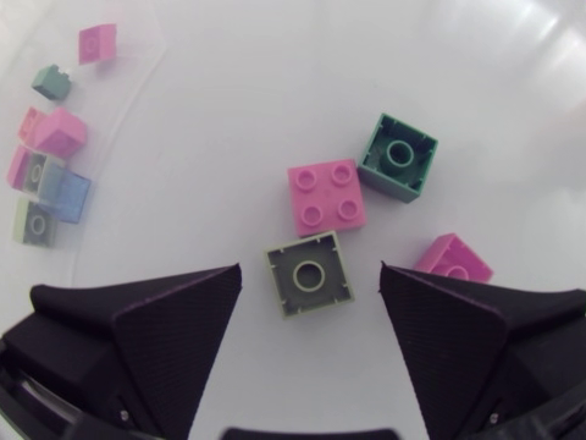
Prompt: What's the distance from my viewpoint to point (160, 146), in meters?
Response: 0.153

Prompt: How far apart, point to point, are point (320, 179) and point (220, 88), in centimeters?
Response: 9.1

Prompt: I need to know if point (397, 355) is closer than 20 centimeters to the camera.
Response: Yes.

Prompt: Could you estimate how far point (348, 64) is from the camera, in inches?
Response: 5.9

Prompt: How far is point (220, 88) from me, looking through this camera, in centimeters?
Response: 15.5

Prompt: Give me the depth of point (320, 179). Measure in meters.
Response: 0.123

